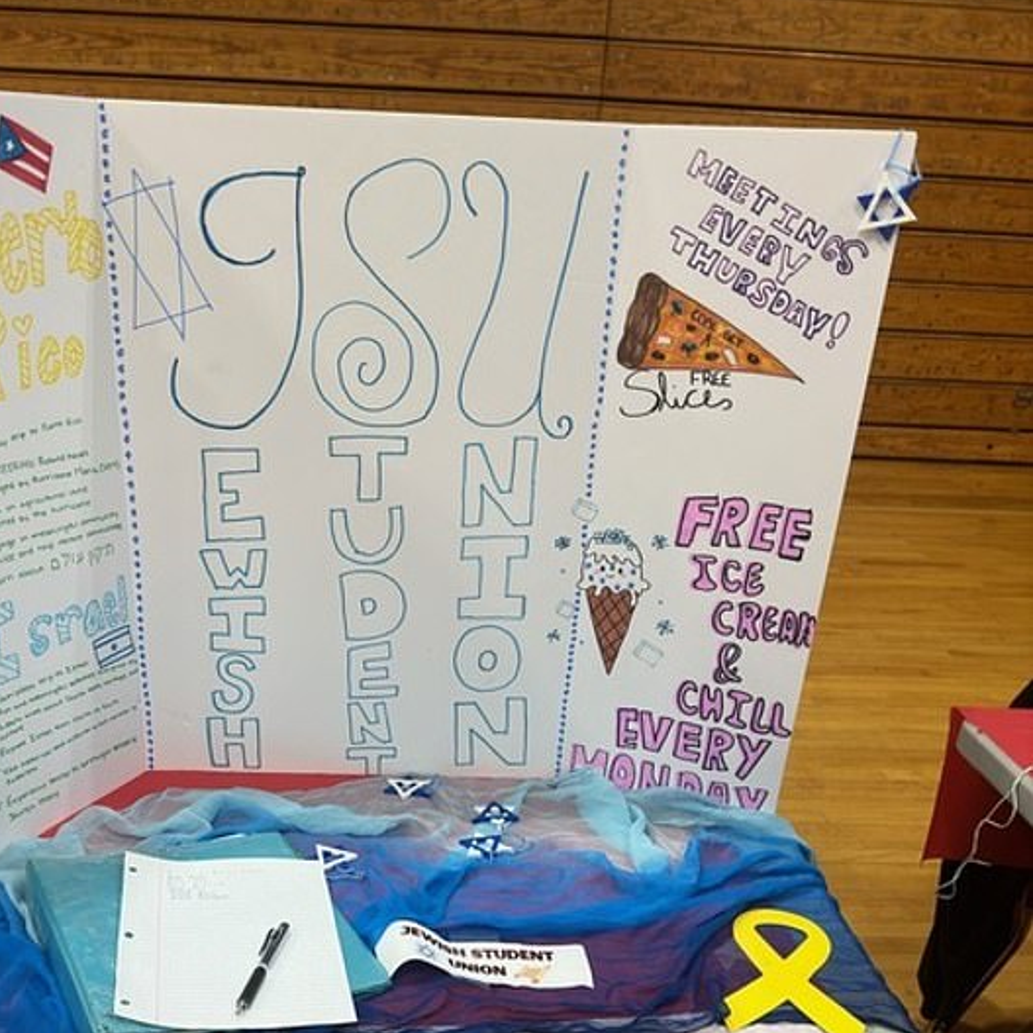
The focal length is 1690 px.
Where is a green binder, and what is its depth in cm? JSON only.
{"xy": [95, 949], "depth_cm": 163.3}
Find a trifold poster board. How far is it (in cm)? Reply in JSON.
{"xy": [377, 432], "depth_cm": 186.0}
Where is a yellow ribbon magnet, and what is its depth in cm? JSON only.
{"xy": [788, 977], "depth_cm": 169.8}
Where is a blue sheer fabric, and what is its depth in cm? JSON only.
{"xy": [398, 875], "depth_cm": 181.3}
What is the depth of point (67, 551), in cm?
181.9
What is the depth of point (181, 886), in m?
1.740
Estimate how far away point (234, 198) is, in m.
1.742
